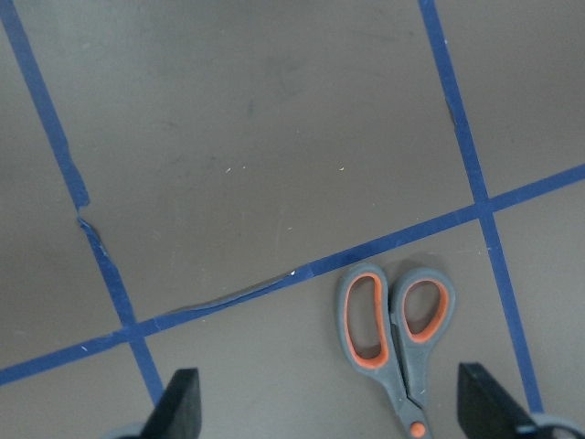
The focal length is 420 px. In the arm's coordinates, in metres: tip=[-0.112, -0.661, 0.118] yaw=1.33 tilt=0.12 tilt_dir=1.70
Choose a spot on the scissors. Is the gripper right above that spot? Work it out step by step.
Scissors: at (398, 338)
Going straight down, the gripper lands at: (294, 300)
Error right in the picture ≈ 0.068 m
Error up in the picture ≈ -0.028 m
Picture right, in the arm's axes = (cos(yaw), sin(yaw)) = (cos(1.33), sin(1.33)) = (0.238, 0.971)
Picture up, in the arm's axes = (-sin(yaw), cos(yaw)) = (-0.971, 0.238)
Move = error right × picture right + error up × picture up = 0.068 × (0.238, 0.971) + (-0.028) × (-0.971, 0.238) = (0.043, 0.059) m
New position = tip + move = (-0.112, -0.661) + (0.043, 0.059) = (-0.069, -0.602) m
Distance to move = √(0.043² + 0.059²) = 0.073 m
Lined up (within 0.02 m)? 0.073 ≥ 0.02, so no
